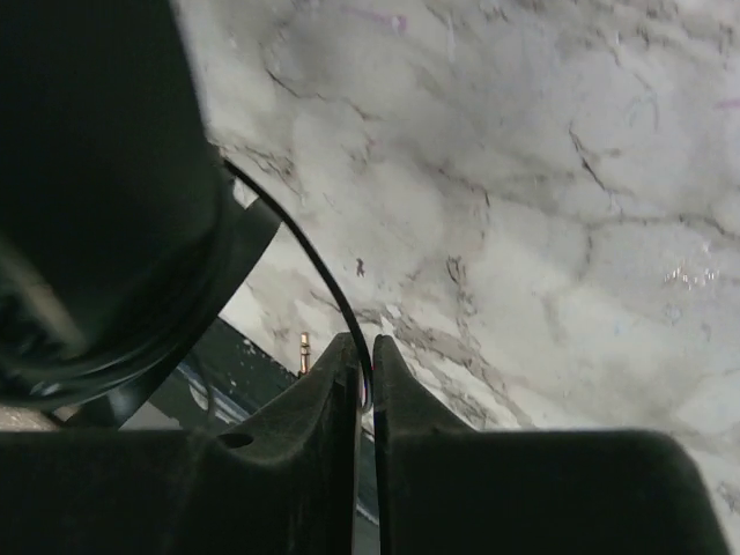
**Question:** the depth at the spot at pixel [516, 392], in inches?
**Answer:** 9 inches

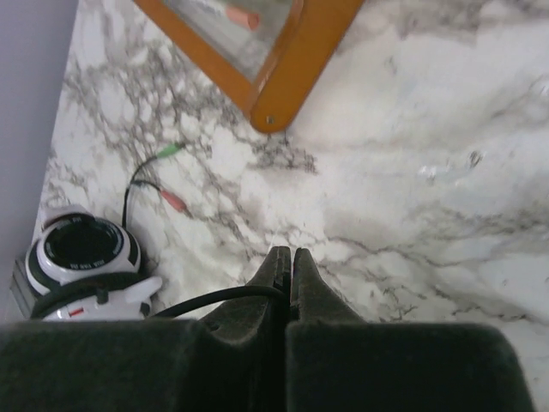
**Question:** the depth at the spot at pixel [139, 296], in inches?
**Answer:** 14 inches

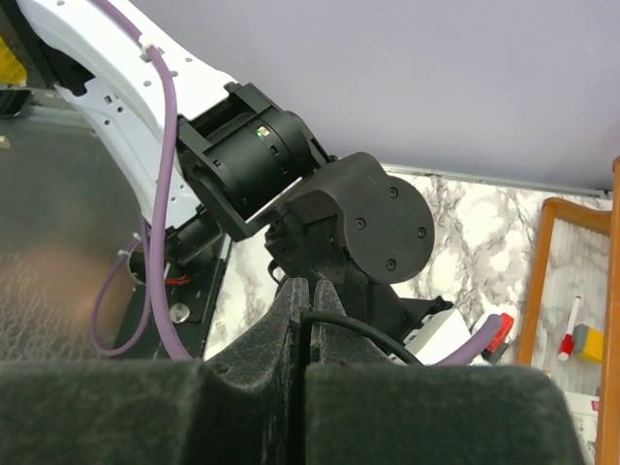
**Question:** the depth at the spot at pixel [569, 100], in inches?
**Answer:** 26 inches

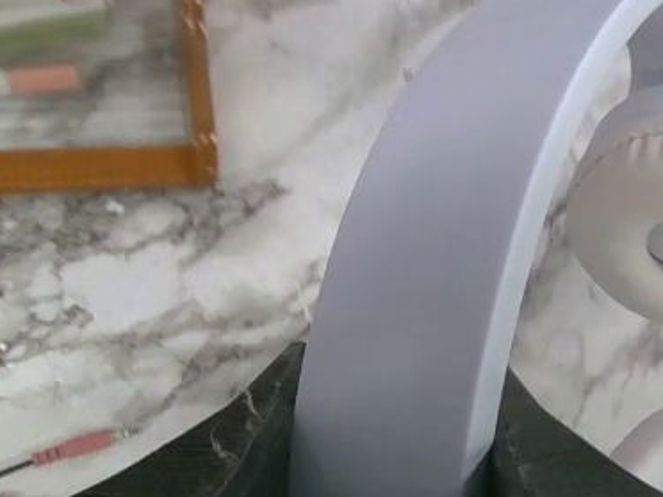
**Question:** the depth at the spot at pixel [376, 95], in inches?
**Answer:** 18 inches

